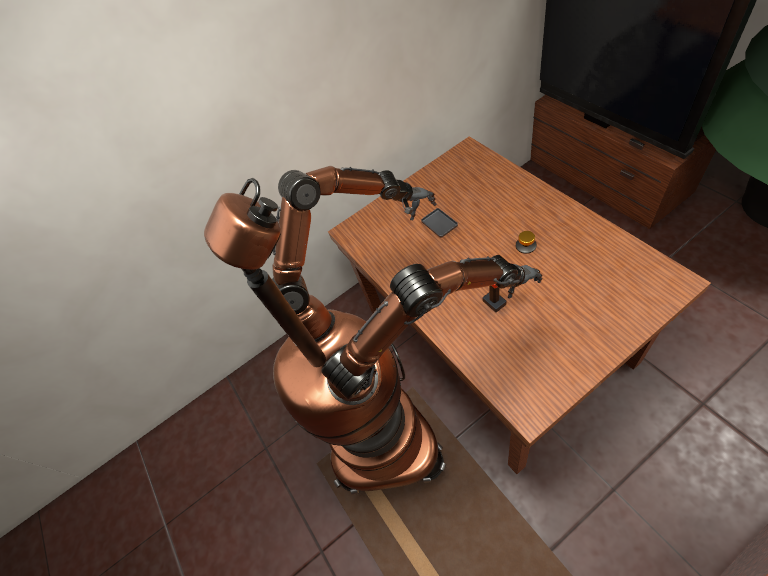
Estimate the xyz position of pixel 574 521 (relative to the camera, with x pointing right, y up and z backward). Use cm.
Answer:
(84.9, -104.1, -200.4)

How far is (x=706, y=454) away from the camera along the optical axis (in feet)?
6.710

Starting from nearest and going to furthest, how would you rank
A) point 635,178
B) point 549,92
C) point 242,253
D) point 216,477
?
point 242,253 < point 216,477 < point 635,178 < point 549,92

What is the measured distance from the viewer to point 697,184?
278.7cm

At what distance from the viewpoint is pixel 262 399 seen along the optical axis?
2.653 m

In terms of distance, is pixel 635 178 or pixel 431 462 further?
pixel 635 178

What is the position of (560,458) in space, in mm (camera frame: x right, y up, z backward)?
(847, -818, -2157)

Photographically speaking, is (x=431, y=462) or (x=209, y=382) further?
(x=209, y=382)

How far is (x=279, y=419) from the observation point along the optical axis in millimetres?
2561

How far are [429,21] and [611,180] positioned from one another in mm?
1500

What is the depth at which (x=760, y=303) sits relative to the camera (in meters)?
2.379

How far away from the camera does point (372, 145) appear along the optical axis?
2344 millimetres

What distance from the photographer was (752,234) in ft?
8.567

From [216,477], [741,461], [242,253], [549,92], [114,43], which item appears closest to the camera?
[242,253]

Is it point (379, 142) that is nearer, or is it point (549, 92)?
point (379, 142)

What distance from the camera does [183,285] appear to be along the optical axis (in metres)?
2.185

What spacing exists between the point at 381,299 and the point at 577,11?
1.899 meters

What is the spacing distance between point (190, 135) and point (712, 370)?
8.681 feet

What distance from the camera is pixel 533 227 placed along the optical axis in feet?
6.584

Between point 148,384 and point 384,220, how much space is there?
1.562 m

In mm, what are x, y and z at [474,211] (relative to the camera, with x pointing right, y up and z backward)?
(429, 362, -2129)

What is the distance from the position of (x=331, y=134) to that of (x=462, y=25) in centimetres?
84.9

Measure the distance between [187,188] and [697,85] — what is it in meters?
2.326
